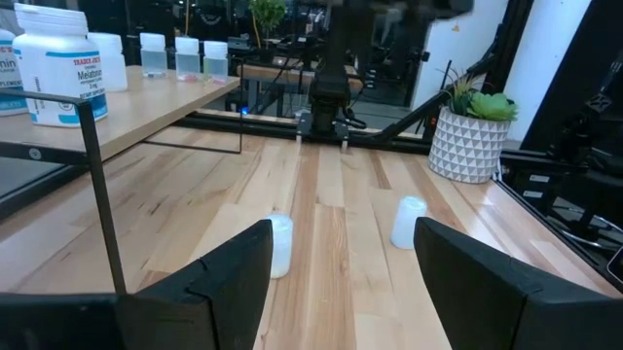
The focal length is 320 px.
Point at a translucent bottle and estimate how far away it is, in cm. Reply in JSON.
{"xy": [152, 40], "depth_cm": 47.0}
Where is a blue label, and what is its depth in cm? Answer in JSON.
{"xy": [10, 105], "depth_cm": 24.7}
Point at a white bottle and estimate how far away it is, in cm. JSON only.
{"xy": [56, 54], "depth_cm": 22.4}
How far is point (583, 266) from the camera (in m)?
0.40
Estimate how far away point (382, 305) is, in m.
0.31
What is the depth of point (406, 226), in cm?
38.7
